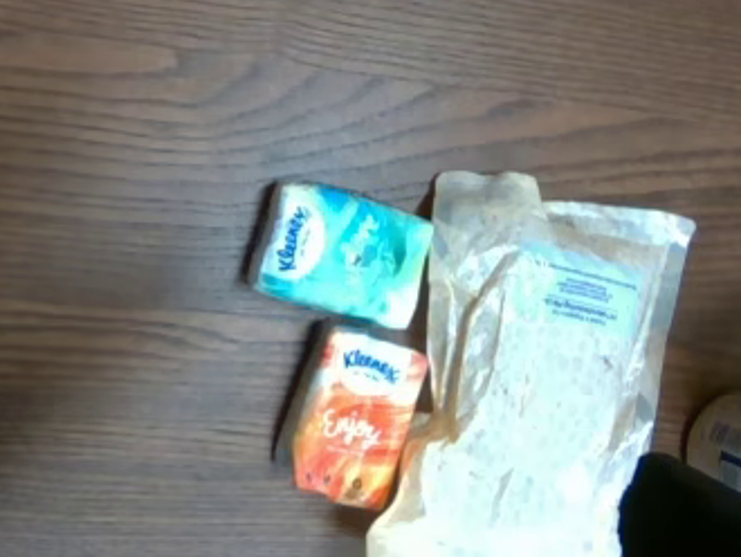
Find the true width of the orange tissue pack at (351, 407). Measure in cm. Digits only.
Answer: 5.5
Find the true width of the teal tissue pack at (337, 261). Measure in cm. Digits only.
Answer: 5.3
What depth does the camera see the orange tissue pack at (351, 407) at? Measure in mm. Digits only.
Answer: 332
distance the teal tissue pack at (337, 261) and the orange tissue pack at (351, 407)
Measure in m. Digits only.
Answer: 0.067
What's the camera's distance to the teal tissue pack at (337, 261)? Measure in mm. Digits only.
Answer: 327
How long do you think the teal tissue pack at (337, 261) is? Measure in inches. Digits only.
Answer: 3.0
